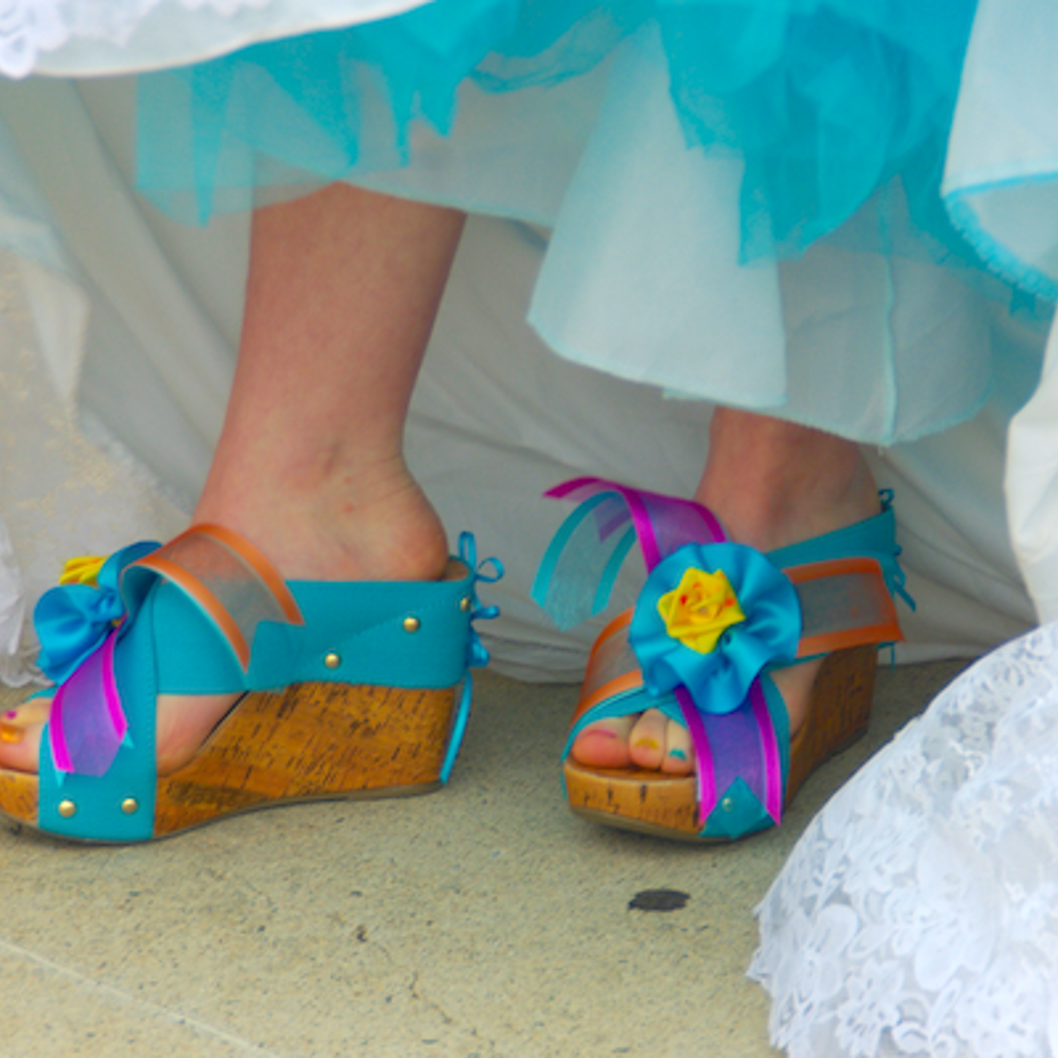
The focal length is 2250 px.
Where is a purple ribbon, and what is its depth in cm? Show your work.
Location: (88, 715)
Endpoints: (78, 773), (109, 633)
Size in the image = √((109 − 78)² + (773 − 633)²) = 143 px
Physical size ≈ 6.5 cm
Depth = focal length × physical size ÷ size in the image = 2250 × 6.5 ÷ 143 = 102.3 cm
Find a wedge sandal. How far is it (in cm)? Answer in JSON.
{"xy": [263, 649], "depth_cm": 104.2}
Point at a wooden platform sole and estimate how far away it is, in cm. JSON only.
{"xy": [273, 757], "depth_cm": 106.6}
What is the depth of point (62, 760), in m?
1.02
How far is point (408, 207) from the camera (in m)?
1.03
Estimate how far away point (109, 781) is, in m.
1.02
